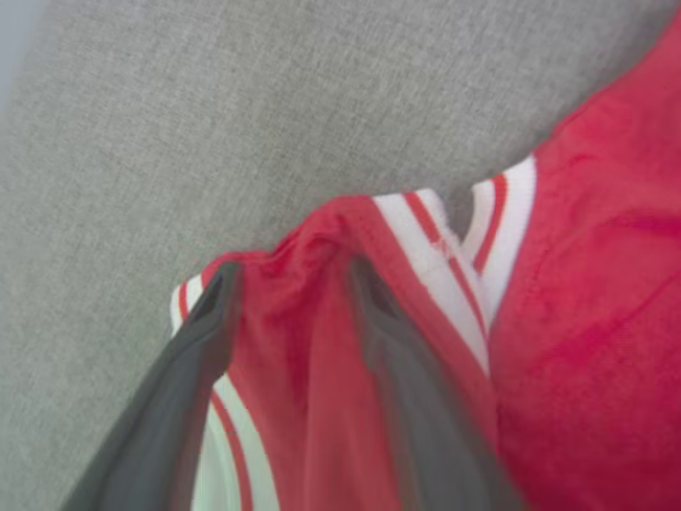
What distance is point <435, 389> from the camera at?
(A) 14 centimeters
(B) 28 centimeters
(C) 7 centimeters
(D) 57 centimeters
C
I want to know how far point <618, 372> is from point <383, 336>.
(A) 6 centimeters
(B) 12 centimeters
A
depth of point <66, 372>
(A) 23 centimeters
(B) 82 centimeters
(C) 12 centimeters
(D) 43 centimeters
C
From where the camera sits, does point <383, 336> lie nearer than point <74, 325>?
(A) No
(B) Yes
B
Tell me if point <618, 372> is beyond 22 centimeters from the camera.
(A) Yes
(B) No
B
how far away is point <533, 66> from the camera in this shot
(A) 19 centimeters
(B) 10 centimeters
B
